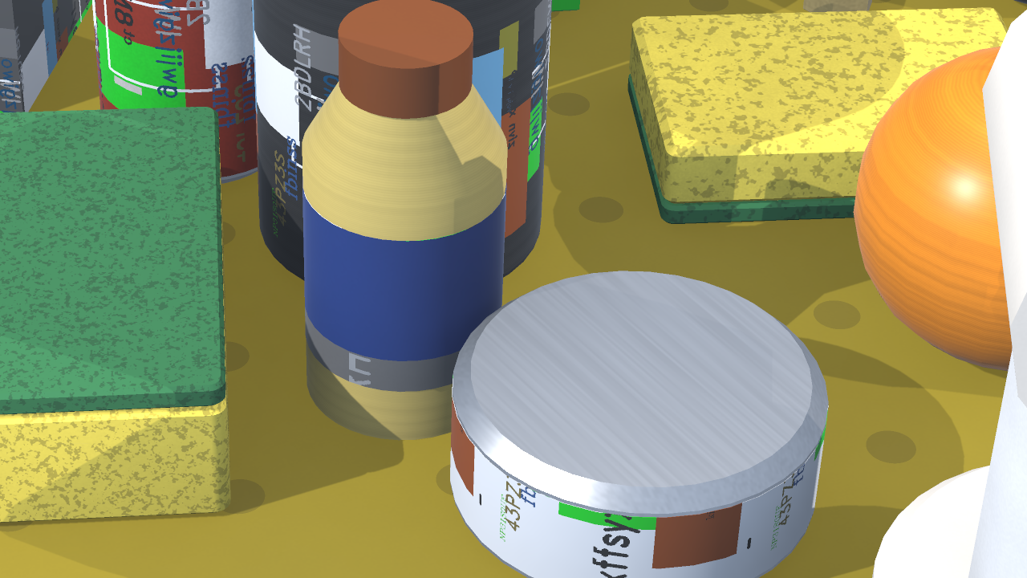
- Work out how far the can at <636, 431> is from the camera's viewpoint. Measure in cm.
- roughly 56.1 cm
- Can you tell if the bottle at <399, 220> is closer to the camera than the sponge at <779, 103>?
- yes
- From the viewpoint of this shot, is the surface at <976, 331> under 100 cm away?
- yes
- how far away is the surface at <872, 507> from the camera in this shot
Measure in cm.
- roughly 59.6 cm
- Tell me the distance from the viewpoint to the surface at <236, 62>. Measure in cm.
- roughly 66.6 cm
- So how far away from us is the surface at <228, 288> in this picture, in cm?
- roughly 65.5 cm
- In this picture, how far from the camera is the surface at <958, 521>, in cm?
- roughly 54.1 cm
